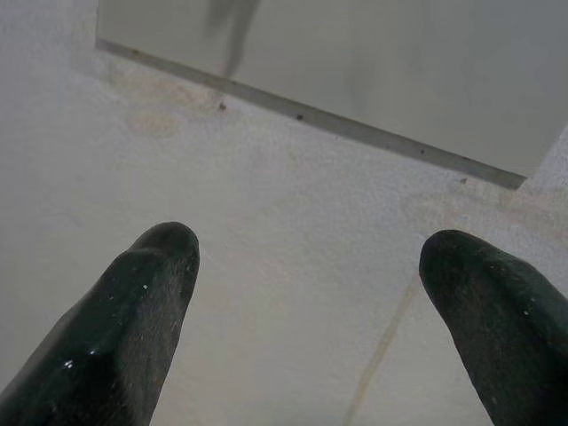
[request] how far is pixel [35, 278] from pixel [510, 100] in real life
(a) 42 cm (b) 67 cm (c) 16 cm (d) 26 cm
[reply] a
[request] Depth estimate for pixel [354, 23], please.
(a) 21 cm (b) 30 cm
[reply] a
[request] How far into the scene is pixel [466, 255], counting from the camera?
(a) 2 cm (b) 5 cm (c) 16 cm (d) 8 cm
[reply] d
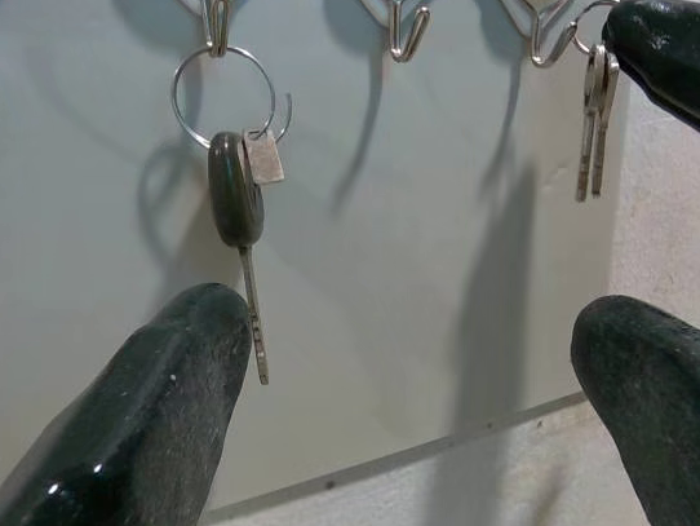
[request] how far is pixel [446, 447] from pixel [21, 353] in real life
(a) 17 cm (b) 32 cm
[reply] a
[request] Depth estimate for pixel [266, 175], please.
(a) 10 cm (b) 15 cm
[reply] b
[request] How far into the scene is pixel [446, 447], counting from the camera?
(a) 24 cm (b) 42 cm
[reply] a
